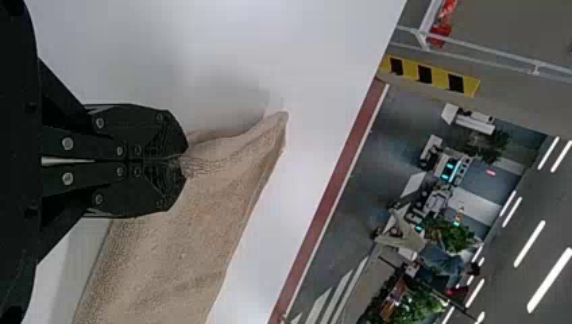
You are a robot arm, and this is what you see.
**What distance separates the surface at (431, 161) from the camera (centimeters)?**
Roughly 647.6 cm.

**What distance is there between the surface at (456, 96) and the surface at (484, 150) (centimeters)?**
Roughly 1276.4 cm.

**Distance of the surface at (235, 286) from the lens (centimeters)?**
Roughly 42.6 cm.

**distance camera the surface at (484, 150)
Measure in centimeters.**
Roughly 1238.1 cm.

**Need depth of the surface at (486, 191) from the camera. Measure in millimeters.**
Roughly 12319 mm.

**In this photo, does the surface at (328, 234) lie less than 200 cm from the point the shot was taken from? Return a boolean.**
False

